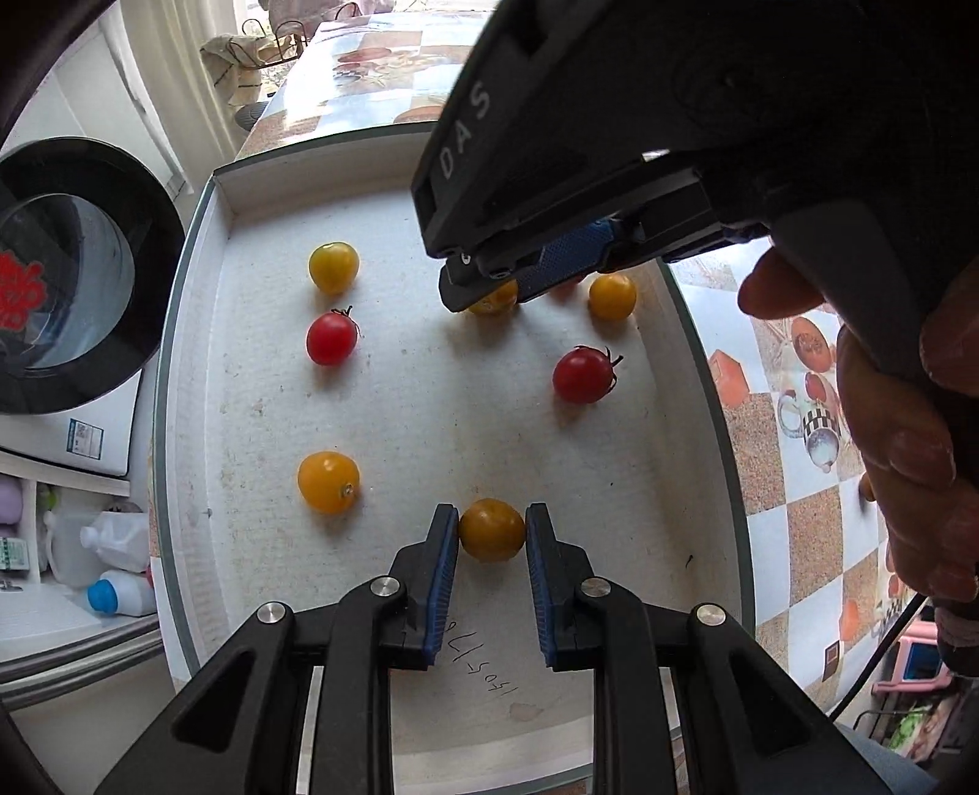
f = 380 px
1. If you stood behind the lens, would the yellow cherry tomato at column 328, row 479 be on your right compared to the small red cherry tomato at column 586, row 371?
No
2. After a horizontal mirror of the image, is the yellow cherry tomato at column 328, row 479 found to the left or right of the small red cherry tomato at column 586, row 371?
Right
